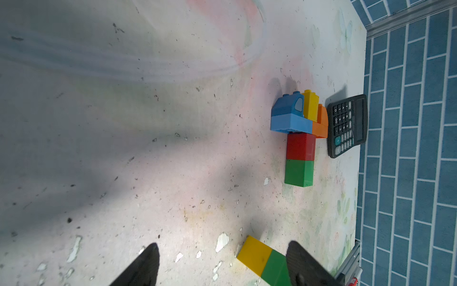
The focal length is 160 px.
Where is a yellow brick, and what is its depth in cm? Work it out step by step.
Location: (254, 253)
Edge pixels: (241, 248), (266, 262)
Apparent size = sqrt((266 - 241)^2 + (262 - 248)^2) = 29 px
Physical size ≈ 3.5 cm
Distance = focal length * physical size / apparent size = 160 * 3.5 / 29 = 19.3 cm
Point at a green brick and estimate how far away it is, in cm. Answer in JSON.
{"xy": [299, 169], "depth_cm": 24.7}
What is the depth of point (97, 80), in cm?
11.1
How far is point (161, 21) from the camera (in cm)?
13.5
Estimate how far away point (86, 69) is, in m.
0.11
